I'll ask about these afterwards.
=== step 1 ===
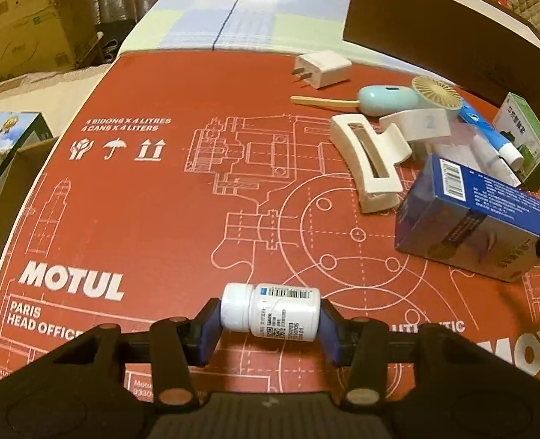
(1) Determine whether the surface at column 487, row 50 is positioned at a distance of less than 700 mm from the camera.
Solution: Yes
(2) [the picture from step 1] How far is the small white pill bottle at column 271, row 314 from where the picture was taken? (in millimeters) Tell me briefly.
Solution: Around 138 mm.
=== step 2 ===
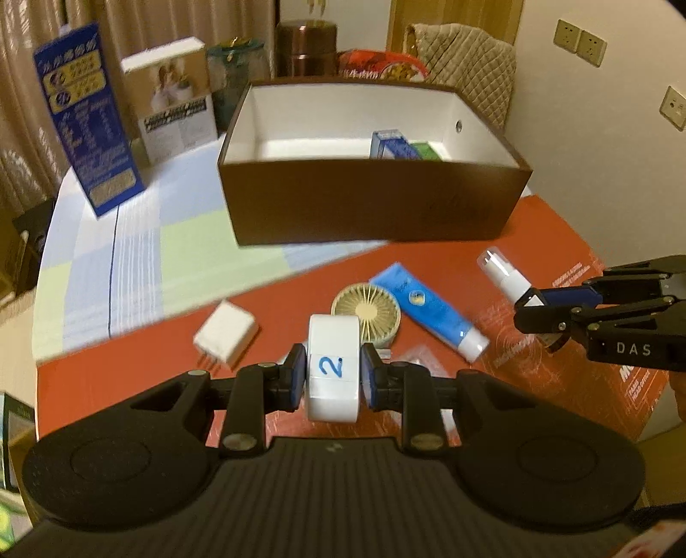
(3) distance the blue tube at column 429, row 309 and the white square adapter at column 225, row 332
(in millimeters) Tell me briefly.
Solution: About 199 mm, straight-line.
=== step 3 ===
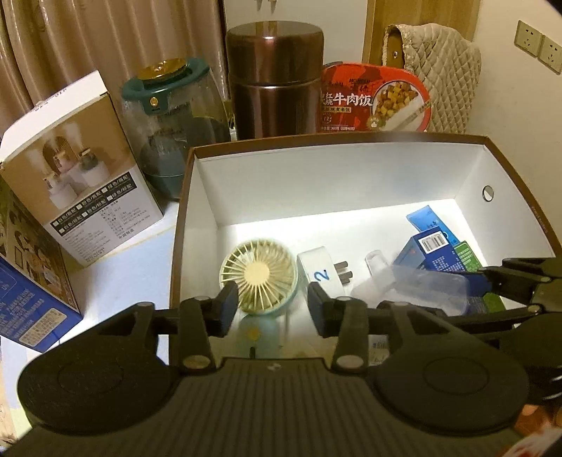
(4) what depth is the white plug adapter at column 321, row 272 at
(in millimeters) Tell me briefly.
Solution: Looks like 214 mm.
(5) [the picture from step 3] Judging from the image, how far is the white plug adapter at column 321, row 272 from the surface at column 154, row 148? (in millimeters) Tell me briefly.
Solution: roughly 209 mm
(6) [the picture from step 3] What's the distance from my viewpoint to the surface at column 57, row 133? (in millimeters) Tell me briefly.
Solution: About 159 mm from the camera.
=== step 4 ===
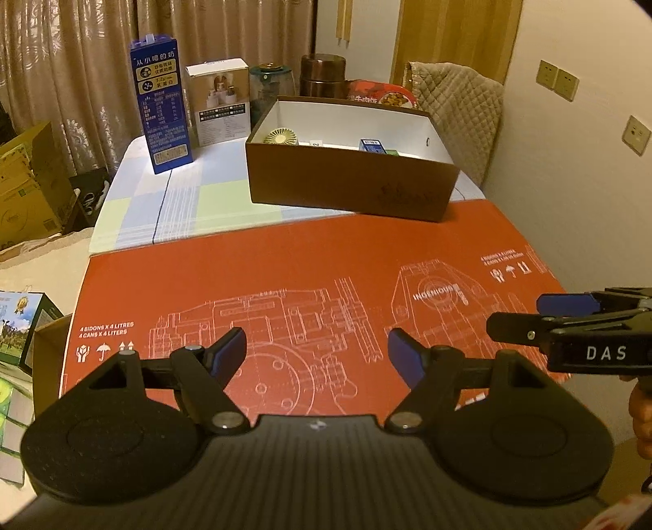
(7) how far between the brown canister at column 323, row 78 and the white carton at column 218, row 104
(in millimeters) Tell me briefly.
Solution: About 248 mm, straight-line.
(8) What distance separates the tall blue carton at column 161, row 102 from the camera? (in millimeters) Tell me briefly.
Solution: It's 471 mm away.
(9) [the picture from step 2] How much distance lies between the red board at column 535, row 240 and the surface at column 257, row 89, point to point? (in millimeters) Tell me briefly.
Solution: Close to 476 mm.
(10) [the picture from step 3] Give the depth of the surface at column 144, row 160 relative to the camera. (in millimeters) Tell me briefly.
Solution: Somewhere near 260 mm.
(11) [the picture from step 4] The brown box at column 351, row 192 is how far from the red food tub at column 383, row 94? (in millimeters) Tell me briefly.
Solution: roughly 404 mm
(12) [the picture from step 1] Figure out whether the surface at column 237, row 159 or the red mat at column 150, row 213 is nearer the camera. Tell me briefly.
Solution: The red mat at column 150, row 213 is closer to the camera.
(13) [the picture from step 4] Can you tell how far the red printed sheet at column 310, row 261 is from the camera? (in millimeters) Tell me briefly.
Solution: Looks like 437 mm.
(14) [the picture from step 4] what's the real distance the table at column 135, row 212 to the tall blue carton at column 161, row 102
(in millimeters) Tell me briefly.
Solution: I'd say 218 mm.
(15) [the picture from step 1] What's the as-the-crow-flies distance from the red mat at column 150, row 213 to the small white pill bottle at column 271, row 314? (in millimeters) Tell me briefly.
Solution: Roughly 128 mm in a straight line.
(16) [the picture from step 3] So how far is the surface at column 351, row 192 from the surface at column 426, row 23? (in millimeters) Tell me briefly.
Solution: Straight line: 490 mm.
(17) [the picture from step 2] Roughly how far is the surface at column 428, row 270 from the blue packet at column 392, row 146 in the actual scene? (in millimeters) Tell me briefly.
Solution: About 172 mm, straight-line.
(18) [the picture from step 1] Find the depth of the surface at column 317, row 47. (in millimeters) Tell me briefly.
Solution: Roughly 378 mm.
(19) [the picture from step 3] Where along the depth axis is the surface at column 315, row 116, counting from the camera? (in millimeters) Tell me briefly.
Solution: Maybe 304 mm.
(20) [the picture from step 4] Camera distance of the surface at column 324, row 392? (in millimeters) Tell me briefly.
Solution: It's about 306 mm away.
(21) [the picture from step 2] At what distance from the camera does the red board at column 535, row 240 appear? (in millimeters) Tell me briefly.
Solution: It's about 400 mm away.
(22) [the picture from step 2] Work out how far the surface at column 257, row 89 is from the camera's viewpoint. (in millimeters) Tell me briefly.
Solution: I'd estimate 427 mm.
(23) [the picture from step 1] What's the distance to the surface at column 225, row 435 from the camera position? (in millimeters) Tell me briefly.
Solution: 48 mm.
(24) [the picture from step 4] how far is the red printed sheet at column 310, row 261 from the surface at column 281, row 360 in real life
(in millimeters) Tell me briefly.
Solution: My estimate is 157 mm.
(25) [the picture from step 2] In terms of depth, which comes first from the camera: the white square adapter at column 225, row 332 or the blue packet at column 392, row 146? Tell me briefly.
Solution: The white square adapter is the nearer one.
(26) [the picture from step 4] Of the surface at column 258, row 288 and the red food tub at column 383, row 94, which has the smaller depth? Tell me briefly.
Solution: The surface at column 258, row 288 is closer.
